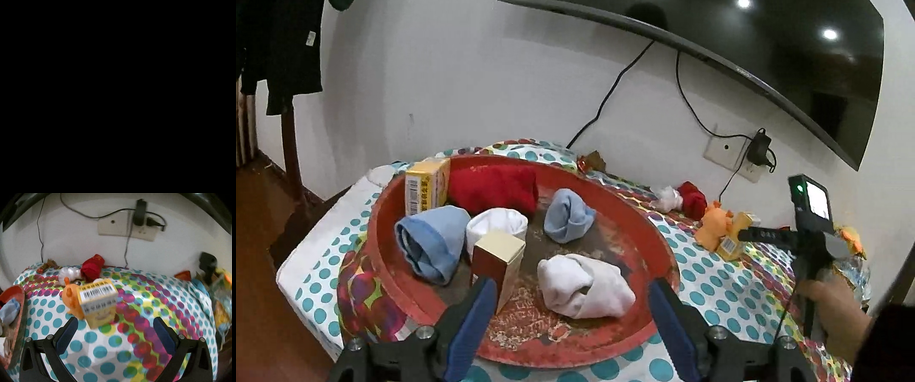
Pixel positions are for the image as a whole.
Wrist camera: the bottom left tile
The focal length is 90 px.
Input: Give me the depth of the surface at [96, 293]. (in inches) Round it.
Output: 4
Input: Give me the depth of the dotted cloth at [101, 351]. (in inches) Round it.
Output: 5
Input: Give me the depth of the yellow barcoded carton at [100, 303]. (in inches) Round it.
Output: 4
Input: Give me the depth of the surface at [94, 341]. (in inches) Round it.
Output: 6
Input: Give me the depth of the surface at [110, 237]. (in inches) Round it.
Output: 9
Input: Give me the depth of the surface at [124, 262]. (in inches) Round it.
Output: 12
